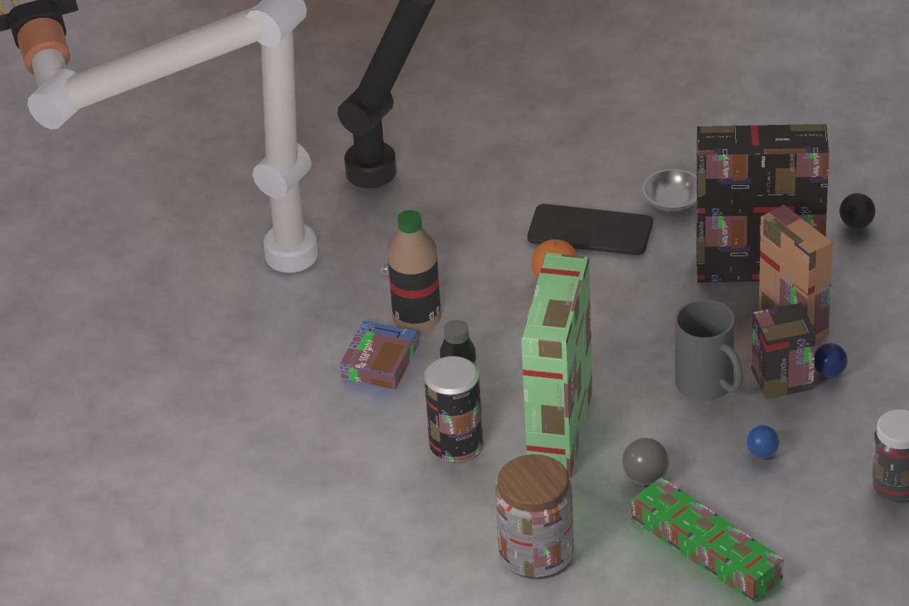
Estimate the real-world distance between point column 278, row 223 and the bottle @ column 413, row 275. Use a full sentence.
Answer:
The distance of point column 278, row 223 from the bottle @ column 413, row 275 is about 0.23 meters.
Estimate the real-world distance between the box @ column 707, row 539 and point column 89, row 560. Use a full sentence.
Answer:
The distance of the box @ column 707, row 539 from point column 89, row 560 is about 0.73 meters.
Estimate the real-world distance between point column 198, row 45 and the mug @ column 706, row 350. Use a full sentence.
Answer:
The distance of point column 198, row 45 from the mug @ column 706, row 350 is about 0.72 meters.
